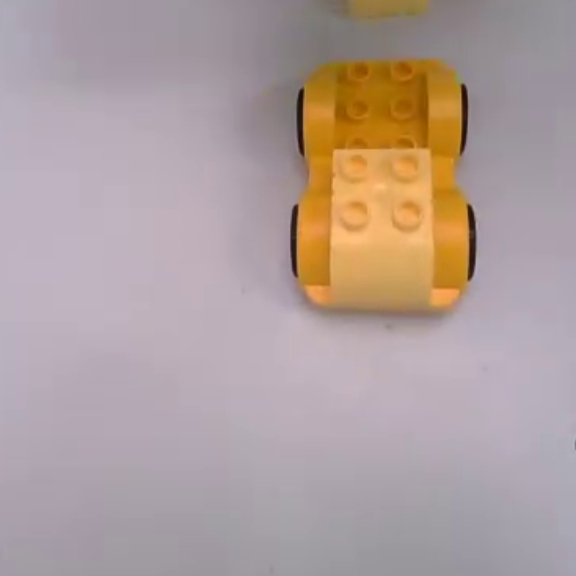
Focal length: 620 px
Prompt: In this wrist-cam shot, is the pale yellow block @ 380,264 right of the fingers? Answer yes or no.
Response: Yes.

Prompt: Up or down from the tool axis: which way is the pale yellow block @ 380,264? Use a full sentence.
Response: For pointing at the pale yellow block @ 380,264, the required vertical shift in gripper coordinates is down.

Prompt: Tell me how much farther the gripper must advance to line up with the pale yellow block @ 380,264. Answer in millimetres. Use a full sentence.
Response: Along the tool axis, the pale yellow block @ 380,264 sits beyond the tool tip by 96 mm.

